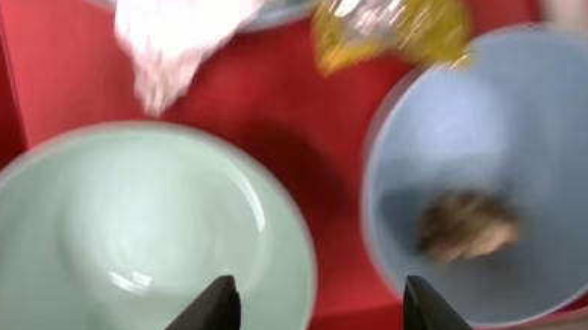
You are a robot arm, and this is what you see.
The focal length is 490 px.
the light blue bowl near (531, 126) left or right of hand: Right
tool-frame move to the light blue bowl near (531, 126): Right 9.6 centimetres, down 2.7 centimetres, forward 13.4 centimetres
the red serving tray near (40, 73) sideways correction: Left 11.0 centimetres
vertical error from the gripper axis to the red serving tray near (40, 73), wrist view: Up 0.7 centimetres
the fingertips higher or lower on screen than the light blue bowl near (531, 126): Lower
